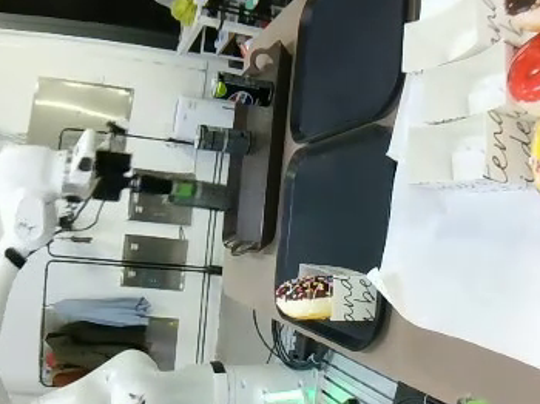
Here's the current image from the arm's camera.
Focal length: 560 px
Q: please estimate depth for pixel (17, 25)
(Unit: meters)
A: 4.207 meters.
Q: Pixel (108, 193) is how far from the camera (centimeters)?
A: 93.2 centimeters.
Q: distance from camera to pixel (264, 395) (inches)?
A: 42.0 inches.
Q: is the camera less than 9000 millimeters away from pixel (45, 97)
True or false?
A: True.
